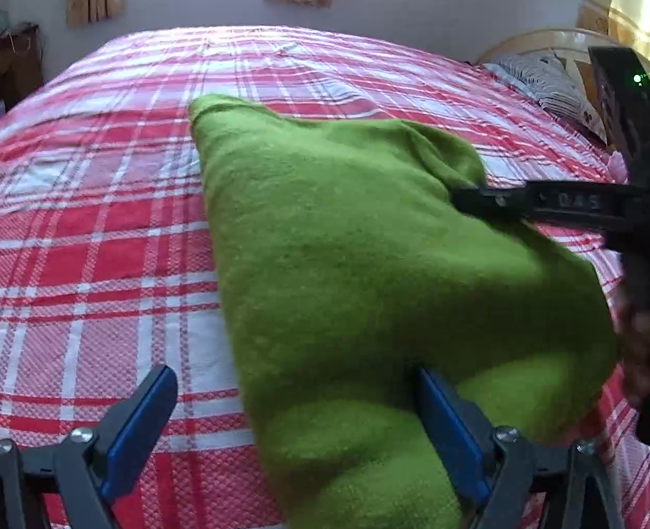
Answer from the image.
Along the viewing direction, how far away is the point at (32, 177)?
Approx. 180 mm
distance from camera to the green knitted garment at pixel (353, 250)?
Approx. 120 mm
